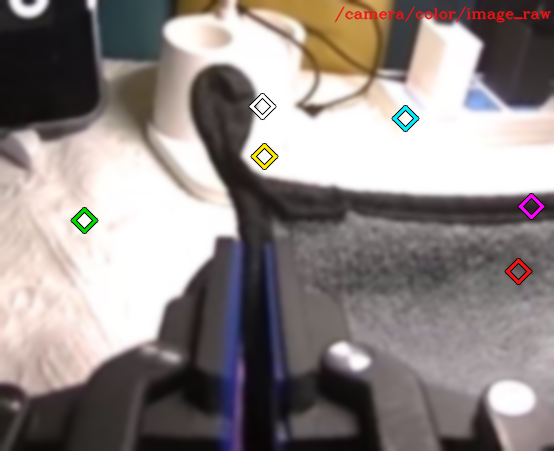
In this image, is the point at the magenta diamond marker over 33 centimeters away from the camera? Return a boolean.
False
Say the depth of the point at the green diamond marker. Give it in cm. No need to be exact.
25 centimeters.
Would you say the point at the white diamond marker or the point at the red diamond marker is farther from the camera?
The point at the white diamond marker.
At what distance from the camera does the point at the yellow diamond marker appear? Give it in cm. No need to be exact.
30 centimeters.
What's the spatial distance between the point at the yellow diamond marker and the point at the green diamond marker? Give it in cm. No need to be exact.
11 centimeters.
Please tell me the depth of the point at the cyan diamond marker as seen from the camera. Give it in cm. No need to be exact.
34 centimeters.
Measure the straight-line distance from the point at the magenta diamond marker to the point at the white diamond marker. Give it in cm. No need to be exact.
19 centimeters.
